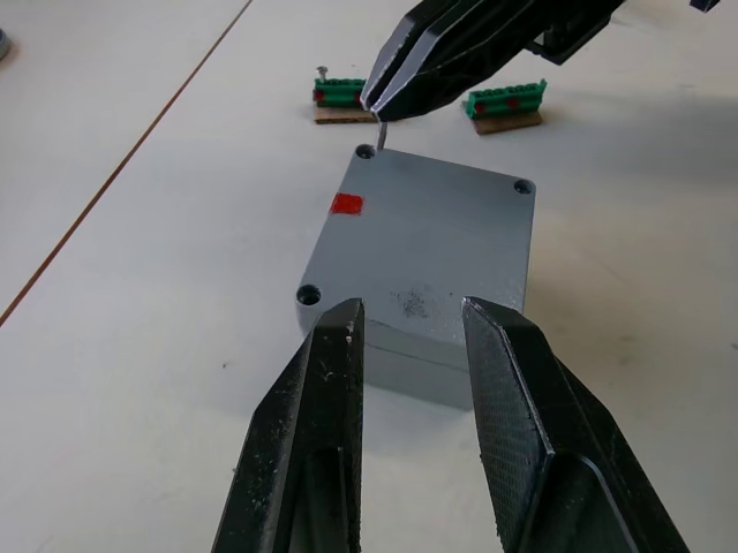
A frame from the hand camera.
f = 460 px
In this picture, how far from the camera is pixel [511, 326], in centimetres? 7.6
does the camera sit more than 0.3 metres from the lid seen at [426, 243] No.
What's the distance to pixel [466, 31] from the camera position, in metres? 0.146
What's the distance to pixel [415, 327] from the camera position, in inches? 5.5
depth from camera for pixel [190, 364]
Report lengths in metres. 0.185
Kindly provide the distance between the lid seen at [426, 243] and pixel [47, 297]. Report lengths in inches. 6.7
